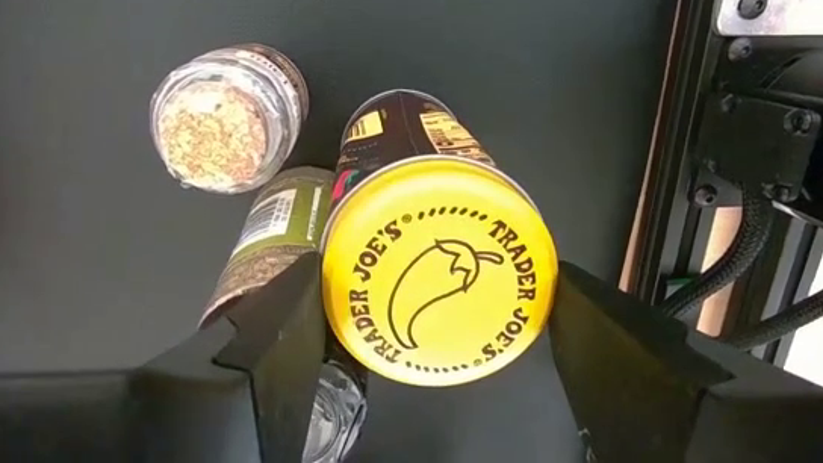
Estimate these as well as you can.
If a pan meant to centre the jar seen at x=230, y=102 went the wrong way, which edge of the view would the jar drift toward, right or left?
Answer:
left
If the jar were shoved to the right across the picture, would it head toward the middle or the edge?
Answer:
the middle
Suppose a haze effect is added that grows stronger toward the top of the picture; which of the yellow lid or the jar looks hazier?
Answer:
the jar
